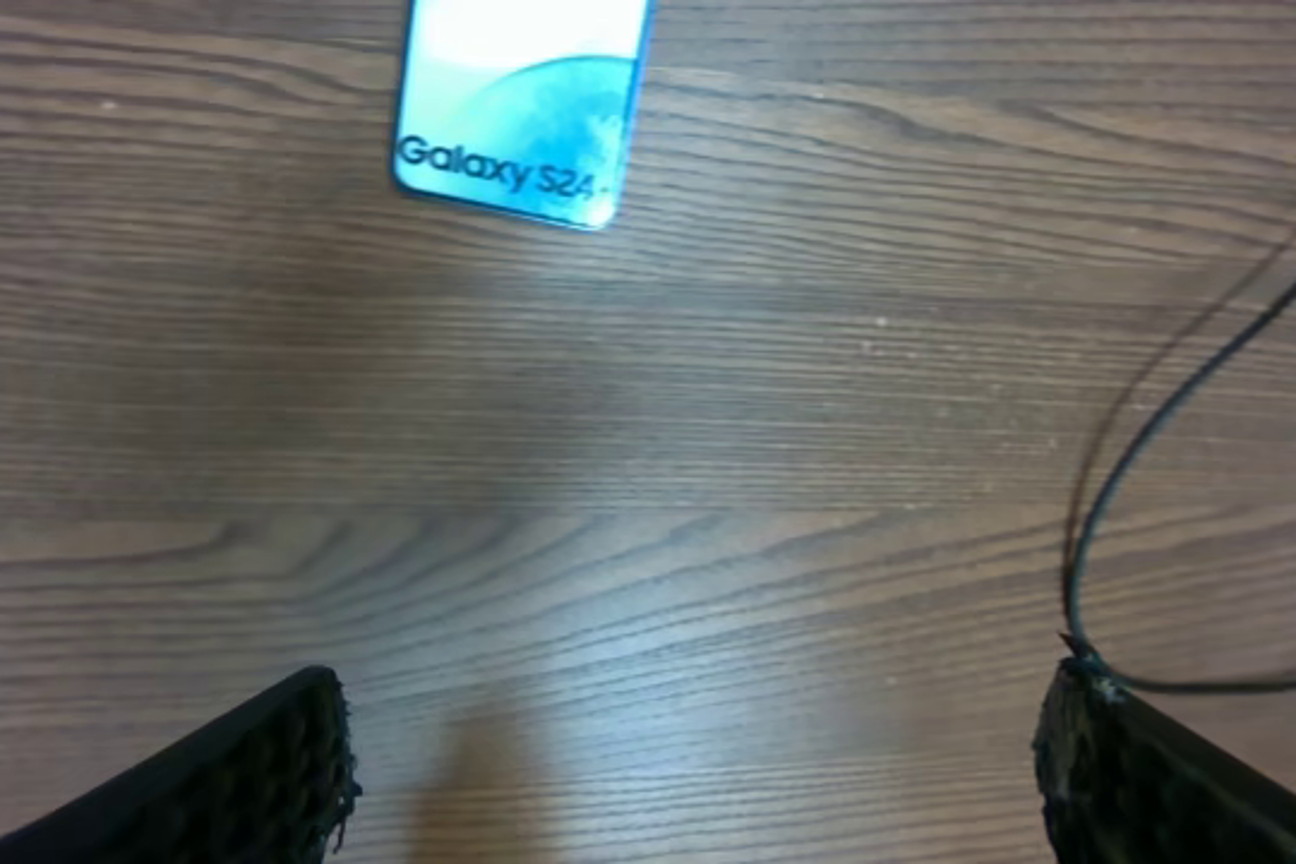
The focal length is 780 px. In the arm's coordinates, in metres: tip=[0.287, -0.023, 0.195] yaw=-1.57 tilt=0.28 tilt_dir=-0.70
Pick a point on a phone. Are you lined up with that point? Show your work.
Phone: pixel (522, 68)
Spot straight below the gripper: (567, 392)
Error right in the image ≈ -0.013 m
Error up in the image ≈ 0.110 m
Image right, in the arm's axes = (cos(yaw), sin(yaw)) = (cos(-1.57), sin(-1.57)) = (0.001, -1.000)
Image up, in the arm's axes = (-sin(yaw), cos(yaw)) = (1.000, 0.001)
Move = error right × image right + error up × image up = -0.013 × (0.001, -1.000) + 0.110 × (1.000, 0.001) = (0.110, 0.013) m
New position = tip + move = (0.287, -0.023) + (0.110, 0.013) = (0.397, -0.010) m
Length of the move = √(0.110² + 0.013²) = 0.111 m
Lined up (within 0.02 m)? 0.111 ≥ 0.02, so no
